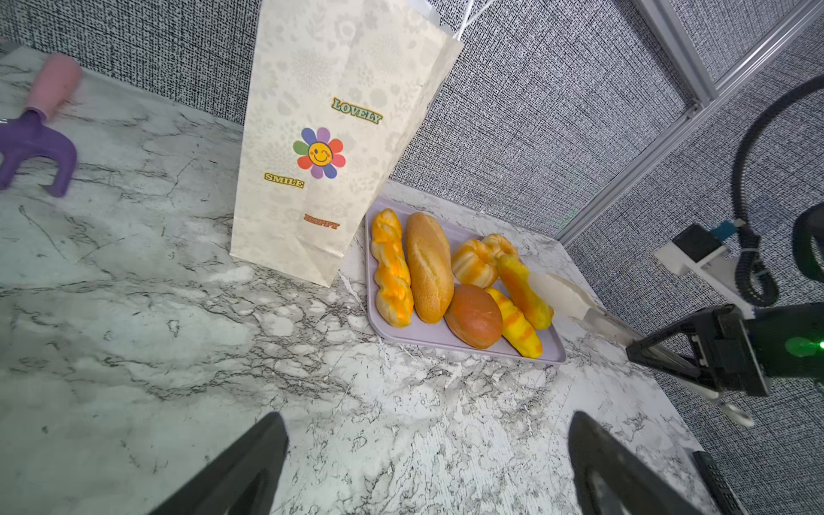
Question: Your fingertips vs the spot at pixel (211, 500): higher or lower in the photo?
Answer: Higher.

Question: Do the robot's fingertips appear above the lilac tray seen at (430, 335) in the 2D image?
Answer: No.

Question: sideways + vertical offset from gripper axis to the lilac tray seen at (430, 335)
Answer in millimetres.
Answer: Right 13 mm, down 168 mm.

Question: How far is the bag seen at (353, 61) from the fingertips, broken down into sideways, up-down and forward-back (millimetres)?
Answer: Left 47 mm, up 116 mm, forward 180 mm.

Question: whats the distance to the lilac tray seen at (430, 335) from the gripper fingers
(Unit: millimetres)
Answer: 300 mm.

